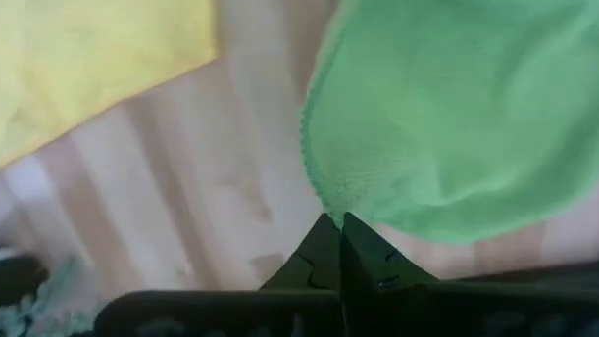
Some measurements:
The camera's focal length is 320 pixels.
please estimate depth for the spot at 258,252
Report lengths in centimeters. 28.3 centimeters
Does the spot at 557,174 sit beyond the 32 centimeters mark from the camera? no
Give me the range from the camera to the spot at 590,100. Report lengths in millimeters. 216 millimeters
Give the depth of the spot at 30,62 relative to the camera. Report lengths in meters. 0.228 meters
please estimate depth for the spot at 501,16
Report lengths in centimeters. 19.7 centimeters
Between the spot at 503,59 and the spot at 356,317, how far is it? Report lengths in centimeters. 20.8 centimeters
